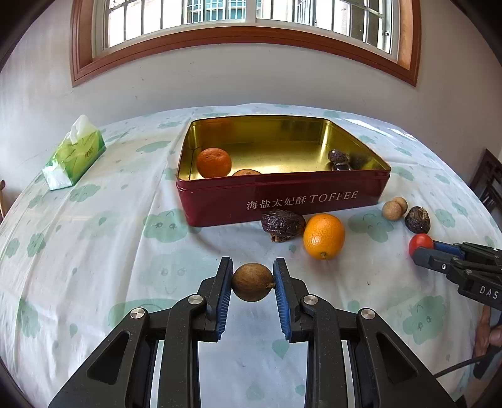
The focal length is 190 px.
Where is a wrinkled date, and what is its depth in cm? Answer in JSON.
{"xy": [283, 225], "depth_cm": 15.0}
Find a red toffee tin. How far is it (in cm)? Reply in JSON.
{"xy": [282, 201], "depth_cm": 17.3}
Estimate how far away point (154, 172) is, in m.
0.246
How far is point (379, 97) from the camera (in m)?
0.582
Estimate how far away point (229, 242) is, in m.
0.165
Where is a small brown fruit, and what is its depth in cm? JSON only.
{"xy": [253, 281], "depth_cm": 9.9}
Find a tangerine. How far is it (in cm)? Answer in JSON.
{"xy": [214, 162], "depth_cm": 20.5}
